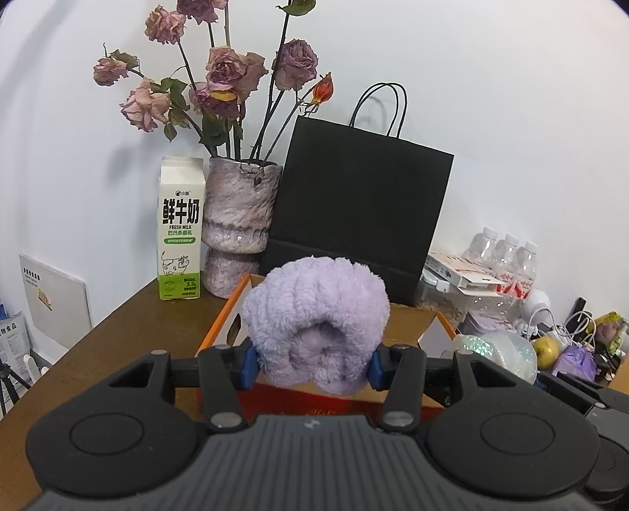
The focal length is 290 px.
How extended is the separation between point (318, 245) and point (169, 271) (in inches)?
9.65

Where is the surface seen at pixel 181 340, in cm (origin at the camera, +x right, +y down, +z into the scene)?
(-18.4, 11.0, 37.0)

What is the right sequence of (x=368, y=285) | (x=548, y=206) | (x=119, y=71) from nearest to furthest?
(x=368, y=285), (x=119, y=71), (x=548, y=206)

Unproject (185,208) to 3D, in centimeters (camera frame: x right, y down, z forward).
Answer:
(-19.4, -8.1, 41.2)

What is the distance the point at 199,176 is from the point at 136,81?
363 mm

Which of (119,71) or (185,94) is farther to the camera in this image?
(185,94)

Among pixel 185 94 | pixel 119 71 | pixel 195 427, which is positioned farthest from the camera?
pixel 185 94

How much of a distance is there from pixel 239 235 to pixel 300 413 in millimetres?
289

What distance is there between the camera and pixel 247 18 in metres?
0.43

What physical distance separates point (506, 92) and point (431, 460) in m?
0.67

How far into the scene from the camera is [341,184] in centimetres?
43.2

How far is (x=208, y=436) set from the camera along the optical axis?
5.5cm

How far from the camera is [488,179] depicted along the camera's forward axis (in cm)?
50.3

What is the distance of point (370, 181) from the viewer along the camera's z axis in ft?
1.40

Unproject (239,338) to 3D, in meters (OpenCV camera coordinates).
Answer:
(-0.100, 0.103, 0.377)

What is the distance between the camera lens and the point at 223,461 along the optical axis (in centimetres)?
4.5

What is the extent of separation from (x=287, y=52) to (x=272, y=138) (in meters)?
0.22

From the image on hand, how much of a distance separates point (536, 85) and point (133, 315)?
89.5cm

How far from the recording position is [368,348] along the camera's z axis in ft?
0.38

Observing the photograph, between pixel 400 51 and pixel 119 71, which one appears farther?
pixel 400 51

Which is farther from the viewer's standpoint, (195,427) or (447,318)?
(447,318)

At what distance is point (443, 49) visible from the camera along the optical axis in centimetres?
42.2

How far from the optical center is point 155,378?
0.247 feet
